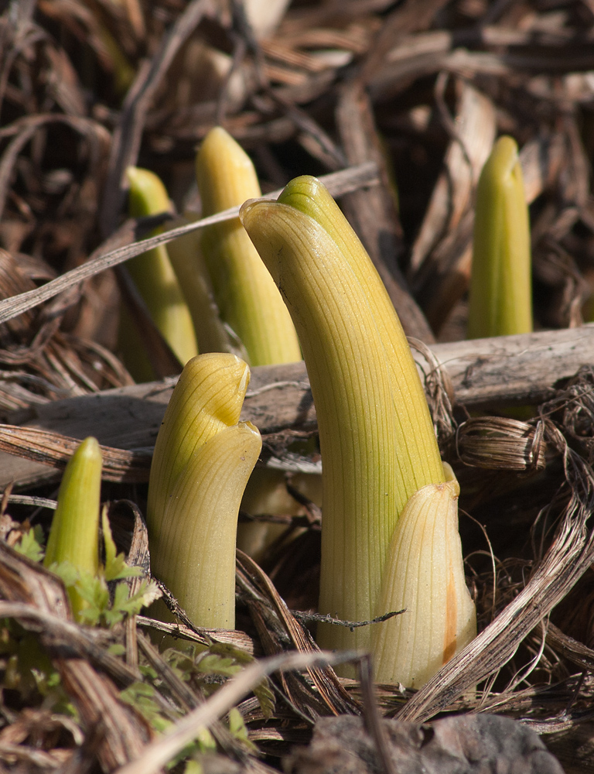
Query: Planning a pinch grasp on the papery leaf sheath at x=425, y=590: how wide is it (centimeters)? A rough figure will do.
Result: About 2 centimeters, judging by the image.
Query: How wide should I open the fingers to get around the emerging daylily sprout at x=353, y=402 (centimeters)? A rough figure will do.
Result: Something like 2 centimeters.
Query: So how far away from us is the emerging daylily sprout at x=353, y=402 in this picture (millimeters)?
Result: The depth is 181 millimeters.
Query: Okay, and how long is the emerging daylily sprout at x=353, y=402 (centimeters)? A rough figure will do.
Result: 10 centimeters, roughly.
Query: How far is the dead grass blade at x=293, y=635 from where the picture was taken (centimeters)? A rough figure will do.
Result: That's 19 centimeters.
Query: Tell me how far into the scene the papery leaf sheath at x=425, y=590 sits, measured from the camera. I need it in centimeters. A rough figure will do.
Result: Depth: 19 centimeters.
